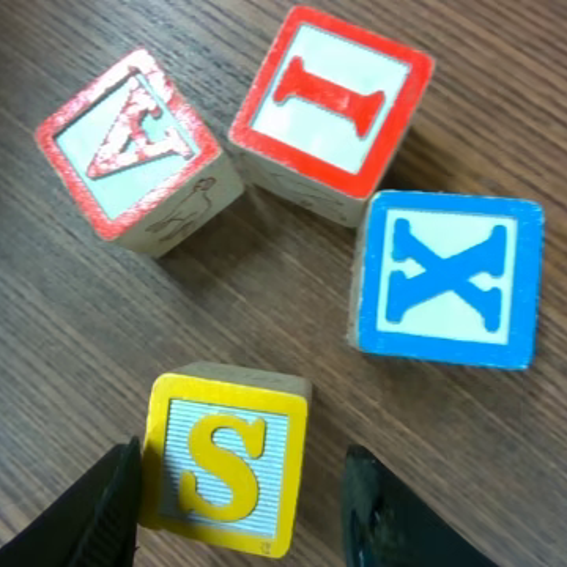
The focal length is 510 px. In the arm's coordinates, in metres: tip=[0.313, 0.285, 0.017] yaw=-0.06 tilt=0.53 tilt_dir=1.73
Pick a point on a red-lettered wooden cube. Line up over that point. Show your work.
Red-lettered wooden cube: at (131, 148)
Spot straight below the gripper: (240, 469)
Error right in the picture ≈ -0.022 m
Error up in the picture ≈ 0.062 m
Picture right, in the arm's axes = (cos(yaw), sin(yaw)) = (cos(-0.06), sin(-0.06)) = (0.998, -0.060)
Picture up, in the arm's axes = (-sin(yaw), cos(yaw)) = (0.060, 0.998)
Move = error right × picture right + error up × picture up = -0.022 × (0.998, -0.060) + 0.062 × (0.060, 0.998) = (-0.018, 0.063) m
Target = tip + move = (0.313, 0.285) + (-0.018, 0.063) = (0.295, 0.348) m
Length of the move = √((-0.018)² + 0.063²) = 0.066 m
Lined up before the move (within 0.02 m)? 0.066 ≥ 0.02, so no
